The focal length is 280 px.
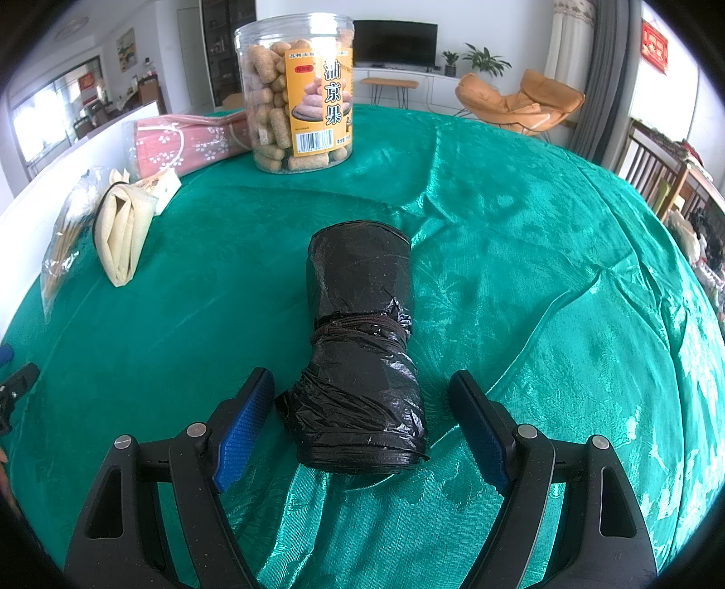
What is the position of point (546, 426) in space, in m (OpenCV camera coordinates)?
(0.091, 0.060, 0.103)

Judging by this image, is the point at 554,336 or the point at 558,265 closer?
the point at 554,336

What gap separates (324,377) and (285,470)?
4.7cm

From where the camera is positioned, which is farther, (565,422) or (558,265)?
(558,265)

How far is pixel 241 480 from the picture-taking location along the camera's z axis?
0.090m

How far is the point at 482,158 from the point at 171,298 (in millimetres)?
336

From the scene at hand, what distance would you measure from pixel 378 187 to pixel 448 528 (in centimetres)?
23.3

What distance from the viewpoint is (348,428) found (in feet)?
0.249

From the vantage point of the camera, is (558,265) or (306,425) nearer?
(306,425)

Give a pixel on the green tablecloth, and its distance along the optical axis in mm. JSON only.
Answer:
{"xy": [544, 254], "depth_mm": 175}

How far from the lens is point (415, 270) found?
6.36 inches

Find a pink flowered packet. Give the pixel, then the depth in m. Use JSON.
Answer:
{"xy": [186, 143], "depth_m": 0.230}

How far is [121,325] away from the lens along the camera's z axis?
0.133 m

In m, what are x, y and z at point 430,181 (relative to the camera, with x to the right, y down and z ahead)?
(0.065, -0.108, 0.229)

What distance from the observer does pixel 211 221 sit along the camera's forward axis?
7.69 inches

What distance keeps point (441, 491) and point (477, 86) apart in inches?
79.18

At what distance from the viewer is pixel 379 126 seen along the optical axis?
1.085 ft

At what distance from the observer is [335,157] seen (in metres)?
0.244

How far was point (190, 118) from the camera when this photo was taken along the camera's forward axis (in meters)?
0.217
